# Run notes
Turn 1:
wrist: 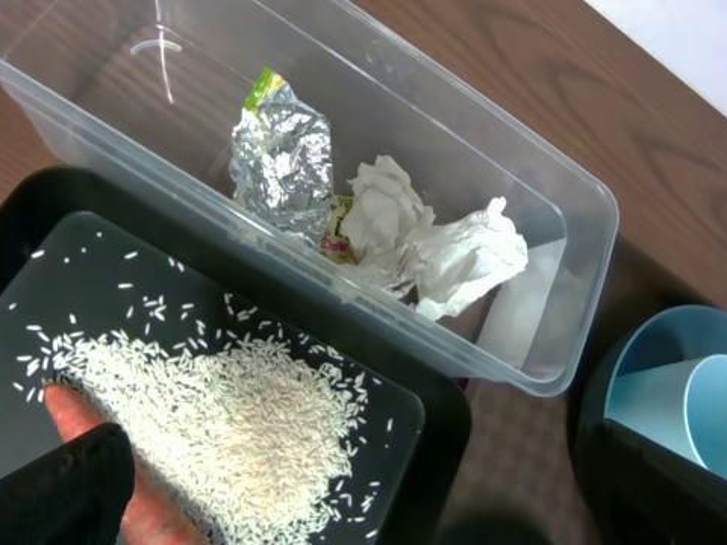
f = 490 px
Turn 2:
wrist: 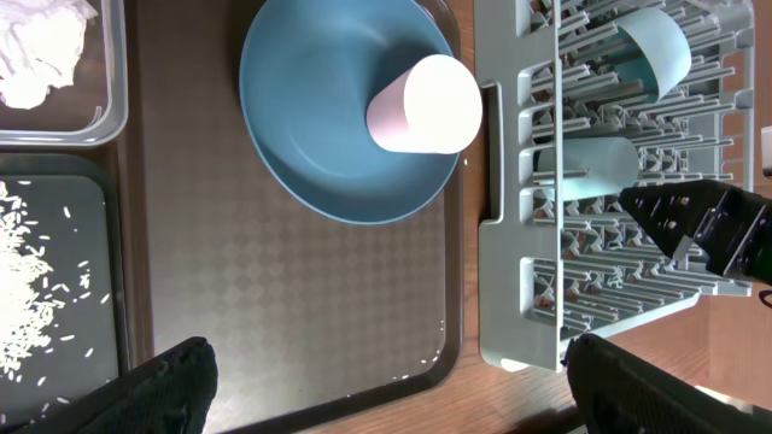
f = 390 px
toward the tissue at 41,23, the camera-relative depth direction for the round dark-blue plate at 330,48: closer
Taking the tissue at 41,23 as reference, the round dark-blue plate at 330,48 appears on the right side in the photo.
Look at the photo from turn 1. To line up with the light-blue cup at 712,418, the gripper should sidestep right.
